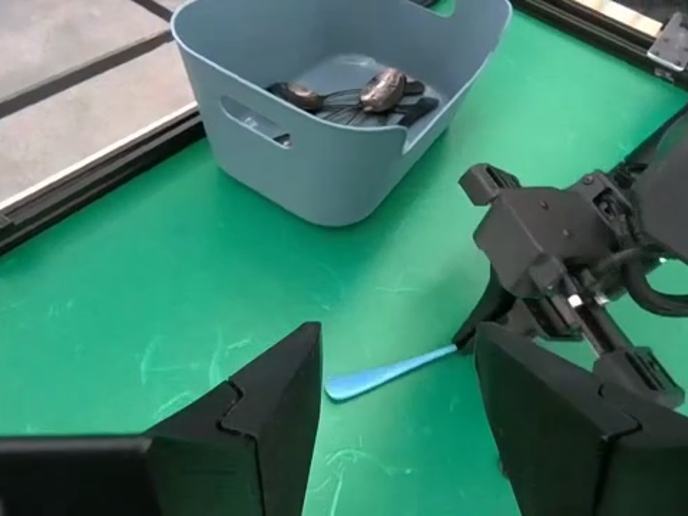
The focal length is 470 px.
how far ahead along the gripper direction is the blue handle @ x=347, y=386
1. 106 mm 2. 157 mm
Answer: 2.
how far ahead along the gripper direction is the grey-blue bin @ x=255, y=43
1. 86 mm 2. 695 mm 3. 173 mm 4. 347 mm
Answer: 4.
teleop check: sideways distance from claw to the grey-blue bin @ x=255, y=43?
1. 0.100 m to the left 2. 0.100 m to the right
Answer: 1.
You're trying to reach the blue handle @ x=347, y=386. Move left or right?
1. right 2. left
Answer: 2.
